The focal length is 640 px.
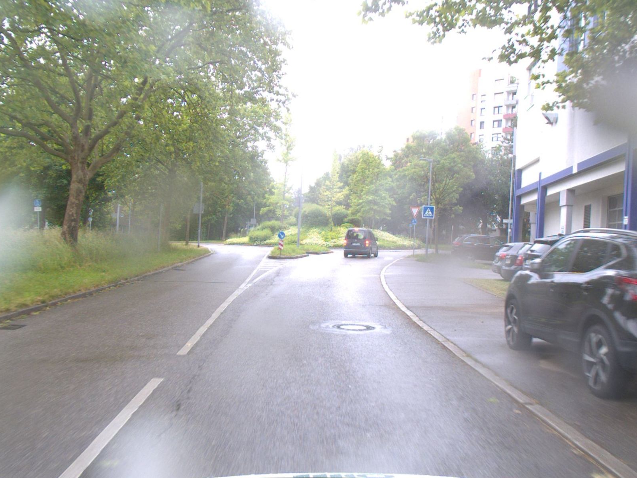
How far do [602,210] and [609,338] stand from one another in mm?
31093

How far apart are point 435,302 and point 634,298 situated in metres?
9.35

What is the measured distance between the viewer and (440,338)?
33.0ft

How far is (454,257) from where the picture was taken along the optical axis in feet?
131

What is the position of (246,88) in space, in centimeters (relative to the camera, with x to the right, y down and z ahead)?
(-235, -468, 2096)

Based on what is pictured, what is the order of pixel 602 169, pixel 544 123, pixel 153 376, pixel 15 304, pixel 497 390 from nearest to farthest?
1. pixel 497 390
2. pixel 153 376
3. pixel 15 304
4. pixel 602 169
5. pixel 544 123

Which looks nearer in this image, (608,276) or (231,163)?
(608,276)

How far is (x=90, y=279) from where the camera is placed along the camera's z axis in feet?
54.5

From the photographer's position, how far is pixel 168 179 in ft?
121

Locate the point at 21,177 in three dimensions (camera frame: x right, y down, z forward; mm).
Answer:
(-16931, -3332, 36449)

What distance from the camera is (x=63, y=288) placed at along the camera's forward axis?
46.7ft

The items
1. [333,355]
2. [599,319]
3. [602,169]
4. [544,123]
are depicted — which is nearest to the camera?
[599,319]

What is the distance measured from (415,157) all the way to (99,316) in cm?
3912

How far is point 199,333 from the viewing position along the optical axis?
10008 millimetres

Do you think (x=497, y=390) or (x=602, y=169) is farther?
(x=602, y=169)

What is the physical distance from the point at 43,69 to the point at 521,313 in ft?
35.5

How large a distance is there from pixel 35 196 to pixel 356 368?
32802 millimetres

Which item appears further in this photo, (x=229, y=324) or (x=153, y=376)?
(x=229, y=324)

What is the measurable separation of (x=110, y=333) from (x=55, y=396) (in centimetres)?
393

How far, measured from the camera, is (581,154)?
3135 centimetres

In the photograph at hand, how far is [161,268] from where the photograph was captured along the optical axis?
2425 centimetres

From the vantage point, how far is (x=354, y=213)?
70.4 meters

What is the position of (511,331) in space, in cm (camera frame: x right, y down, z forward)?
(275, 126, 919)
